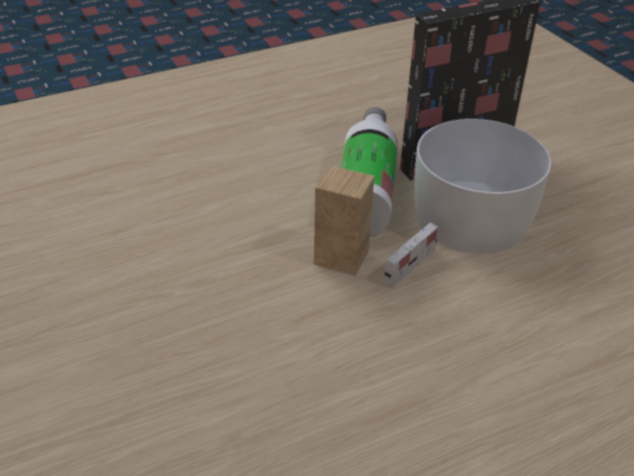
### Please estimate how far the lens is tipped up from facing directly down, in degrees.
50

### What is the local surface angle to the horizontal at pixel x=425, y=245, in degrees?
89

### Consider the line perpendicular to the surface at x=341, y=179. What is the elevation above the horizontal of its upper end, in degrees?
90

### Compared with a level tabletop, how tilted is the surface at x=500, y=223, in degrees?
86

